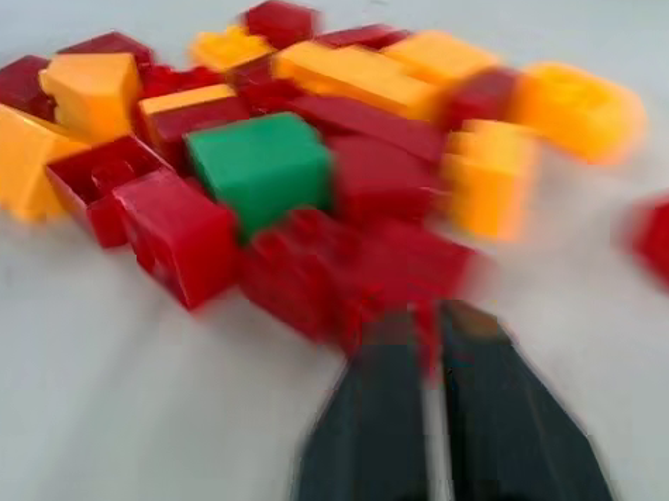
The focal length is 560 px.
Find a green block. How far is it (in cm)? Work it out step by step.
Location: (264, 168)
Edge pixels: (208, 191), (320, 144)
Span in the image = √((320 - 208)² + (191 - 144)²) = 121 px
True span ≈ 3.8 cm
Distance = focal length · true span / span in the image = 560 · 3.8 / 121 = 17.6 cm
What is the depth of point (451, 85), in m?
0.217
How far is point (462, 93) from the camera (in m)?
0.212
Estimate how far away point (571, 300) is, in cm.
17.4
